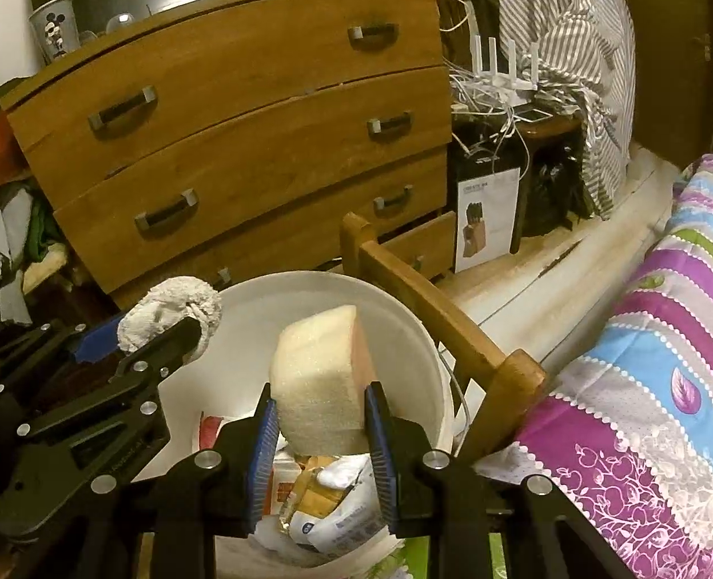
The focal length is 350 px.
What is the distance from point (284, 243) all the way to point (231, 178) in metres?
0.184

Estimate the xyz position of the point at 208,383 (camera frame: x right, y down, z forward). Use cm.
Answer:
(-14.5, 9.3, 31.8)

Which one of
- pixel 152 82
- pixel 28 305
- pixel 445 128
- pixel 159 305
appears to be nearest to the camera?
pixel 159 305

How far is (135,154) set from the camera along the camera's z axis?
0.426m

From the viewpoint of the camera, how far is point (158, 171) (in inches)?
18.11

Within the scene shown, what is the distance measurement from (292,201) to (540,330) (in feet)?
2.381

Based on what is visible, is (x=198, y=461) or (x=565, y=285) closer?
(x=198, y=461)

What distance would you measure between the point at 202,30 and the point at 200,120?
148mm

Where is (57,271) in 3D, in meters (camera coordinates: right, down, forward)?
(-0.522, -0.039, 0.454)

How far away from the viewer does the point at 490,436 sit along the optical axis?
0.248 meters

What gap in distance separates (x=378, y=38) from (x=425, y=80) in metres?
0.141

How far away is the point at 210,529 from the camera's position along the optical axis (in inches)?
2.22

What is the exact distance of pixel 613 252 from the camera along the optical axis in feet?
3.406

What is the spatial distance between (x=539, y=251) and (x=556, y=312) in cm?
25.8

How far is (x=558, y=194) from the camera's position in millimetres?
1010

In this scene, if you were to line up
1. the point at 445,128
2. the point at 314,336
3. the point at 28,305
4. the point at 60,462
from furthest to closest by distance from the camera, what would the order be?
the point at 445,128 > the point at 28,305 > the point at 314,336 > the point at 60,462

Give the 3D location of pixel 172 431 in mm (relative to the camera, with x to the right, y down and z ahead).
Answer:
(-171, 135, 281)

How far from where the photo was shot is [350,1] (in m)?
0.459

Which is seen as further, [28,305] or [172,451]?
[28,305]

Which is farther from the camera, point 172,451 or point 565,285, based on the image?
point 565,285

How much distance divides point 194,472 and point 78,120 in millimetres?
532

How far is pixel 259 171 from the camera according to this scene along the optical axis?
56.1 cm

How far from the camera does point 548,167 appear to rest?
939mm
